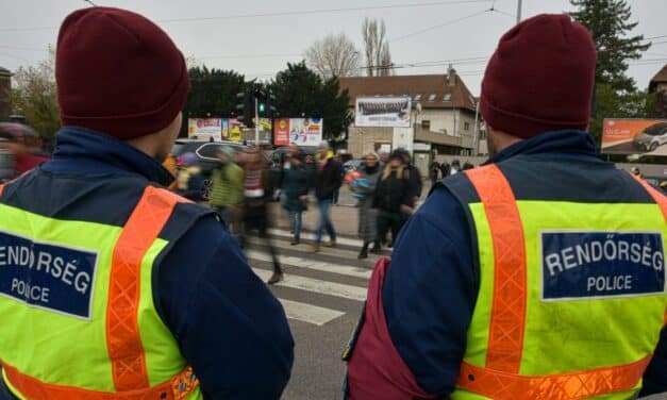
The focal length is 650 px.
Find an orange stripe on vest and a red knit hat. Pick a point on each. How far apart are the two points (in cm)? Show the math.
Orange stripe on vest: pixel (503, 269), depth ≈ 116.5 cm
Red knit hat: pixel (118, 73), depth ≈ 116.3 cm
Offset in the image plane ≈ 77.1 cm
Depth offset = 116.5 - 116.3 = 0.2 cm
Total distance = √(offset in the image plane² + depth offset²) = √(77.1² + 0.2²) = 77.1 cm
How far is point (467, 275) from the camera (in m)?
1.166
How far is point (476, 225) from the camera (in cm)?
116.8
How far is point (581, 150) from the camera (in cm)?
121.6
